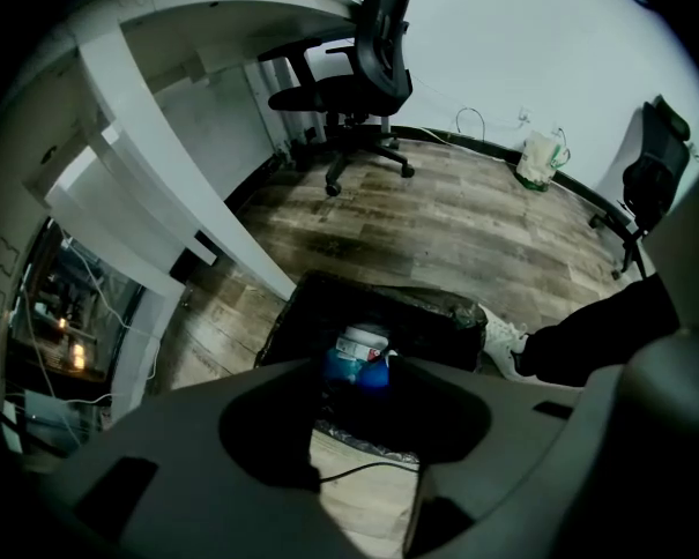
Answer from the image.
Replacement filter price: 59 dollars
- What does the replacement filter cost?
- 59 dollars
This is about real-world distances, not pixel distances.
- Could you work out the distance between the spot at pixel <425, 269> and the spot at pixel <264, 154>?
- 1123 mm.
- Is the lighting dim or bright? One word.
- Dim
- Could you estimate how far the black trash bin at <450, 314> is from the camera?
- 202 mm.
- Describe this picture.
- A wide-angle view from a gripper looks down at a lined black bin with some items inside, on a wood-look floor with office chairs and a person's foot nearby.
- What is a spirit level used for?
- A spirit level is used to check whether a surface is perfectly horizontal or vertical.
- Is the spot at pixel <465, 195> more than 1500 mm from where the picture was taken?
- No.
- Compute the depth of the white shoe at <502, 330> in camera coordinates.
- 350 mm.
